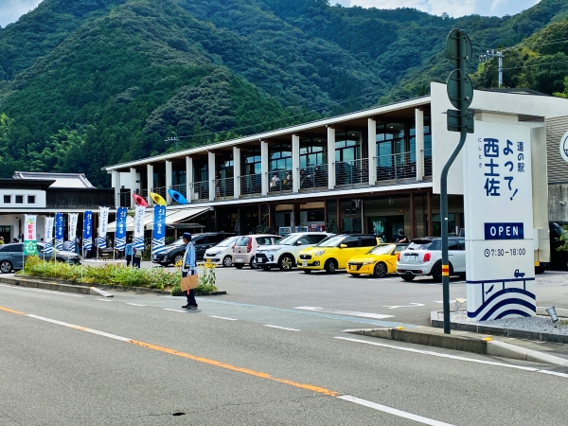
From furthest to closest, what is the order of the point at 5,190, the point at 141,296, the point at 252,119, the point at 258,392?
the point at 252,119, the point at 5,190, the point at 141,296, the point at 258,392

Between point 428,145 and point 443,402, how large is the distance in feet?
96.0

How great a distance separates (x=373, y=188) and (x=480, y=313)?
22.6 meters

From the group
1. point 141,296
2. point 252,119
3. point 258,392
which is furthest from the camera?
point 252,119

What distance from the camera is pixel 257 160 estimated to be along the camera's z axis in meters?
47.7

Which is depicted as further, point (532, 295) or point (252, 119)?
point (252, 119)

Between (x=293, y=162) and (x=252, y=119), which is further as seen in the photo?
(x=252, y=119)

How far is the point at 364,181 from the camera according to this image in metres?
36.7

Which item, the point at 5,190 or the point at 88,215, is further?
the point at 5,190

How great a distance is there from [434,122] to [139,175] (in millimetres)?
34671

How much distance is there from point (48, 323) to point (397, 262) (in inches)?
535

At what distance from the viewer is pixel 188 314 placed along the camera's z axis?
48.5ft

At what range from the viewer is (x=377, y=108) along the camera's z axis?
33928mm

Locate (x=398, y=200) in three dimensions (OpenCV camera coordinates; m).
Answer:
(6.16, -0.69, 37.10)

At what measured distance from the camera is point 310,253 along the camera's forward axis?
2876 cm

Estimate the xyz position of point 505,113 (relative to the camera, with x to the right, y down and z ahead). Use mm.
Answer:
(4015, -1814, 12490)

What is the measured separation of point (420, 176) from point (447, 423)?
1057 inches

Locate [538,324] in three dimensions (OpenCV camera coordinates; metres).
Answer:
(4.30, 1.88, 11.64)

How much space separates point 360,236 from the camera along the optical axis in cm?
2930

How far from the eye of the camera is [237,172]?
45.5 metres

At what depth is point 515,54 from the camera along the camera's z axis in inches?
2539

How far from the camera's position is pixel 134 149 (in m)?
76.2

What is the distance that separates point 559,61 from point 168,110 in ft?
137
